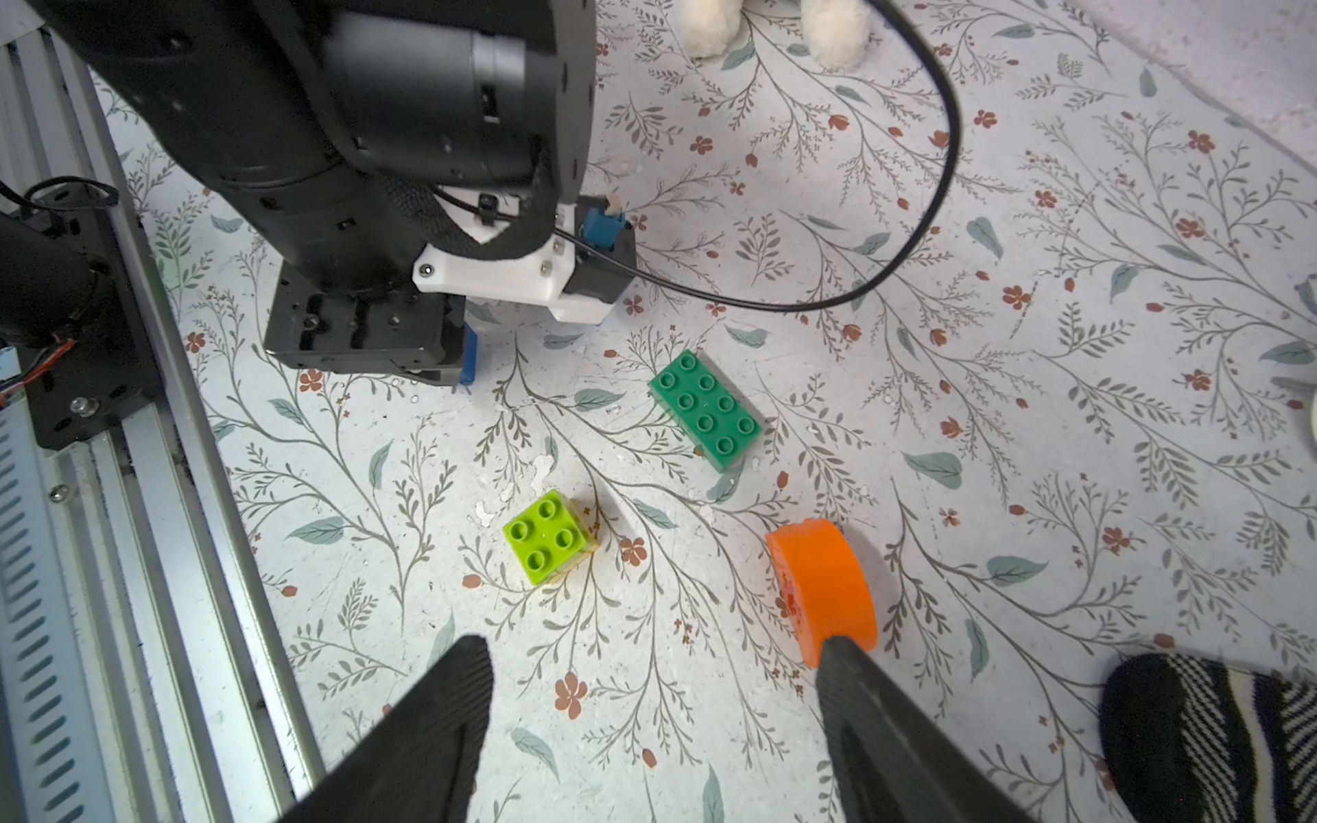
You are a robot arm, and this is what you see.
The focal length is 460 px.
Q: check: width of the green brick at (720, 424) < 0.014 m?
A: No
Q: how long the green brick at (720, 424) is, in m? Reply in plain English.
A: Somewhere around 0.063 m.
